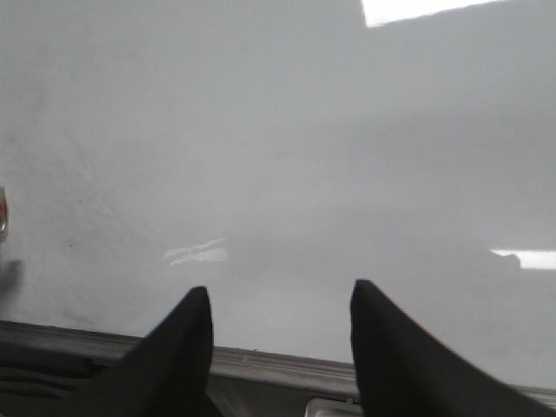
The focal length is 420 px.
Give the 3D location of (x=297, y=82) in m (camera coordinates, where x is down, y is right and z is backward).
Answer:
(-0.077, 0.011, -0.281)

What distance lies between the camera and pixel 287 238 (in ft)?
0.94

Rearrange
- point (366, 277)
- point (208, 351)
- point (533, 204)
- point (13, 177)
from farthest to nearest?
1. point (13, 177)
2. point (366, 277)
3. point (533, 204)
4. point (208, 351)

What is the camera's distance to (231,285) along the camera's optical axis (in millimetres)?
301

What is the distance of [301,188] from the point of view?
0.924 ft

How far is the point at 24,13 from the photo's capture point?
1.205 ft

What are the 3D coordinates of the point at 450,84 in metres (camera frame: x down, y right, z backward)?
(-0.067, 0.098, -0.249)

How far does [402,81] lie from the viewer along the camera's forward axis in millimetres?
257

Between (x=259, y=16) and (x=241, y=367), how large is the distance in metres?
0.24

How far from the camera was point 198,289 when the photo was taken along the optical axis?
0.11m

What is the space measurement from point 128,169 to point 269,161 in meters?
0.12

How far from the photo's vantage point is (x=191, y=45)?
1.013 ft

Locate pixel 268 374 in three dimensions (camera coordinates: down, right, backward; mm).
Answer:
(117, -8, -286)

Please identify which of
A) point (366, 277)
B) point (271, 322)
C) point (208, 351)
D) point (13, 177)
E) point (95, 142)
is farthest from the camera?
point (13, 177)

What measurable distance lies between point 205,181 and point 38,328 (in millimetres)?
199

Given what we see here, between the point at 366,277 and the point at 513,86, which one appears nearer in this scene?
the point at 513,86

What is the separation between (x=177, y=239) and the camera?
31.5 cm

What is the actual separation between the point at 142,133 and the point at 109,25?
0.09m

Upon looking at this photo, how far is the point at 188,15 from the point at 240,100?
0.250 ft

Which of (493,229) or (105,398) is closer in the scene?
(105,398)

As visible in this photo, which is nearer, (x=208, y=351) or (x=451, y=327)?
(x=208, y=351)

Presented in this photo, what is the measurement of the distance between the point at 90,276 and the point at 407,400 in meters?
0.32

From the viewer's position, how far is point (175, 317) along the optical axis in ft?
0.31
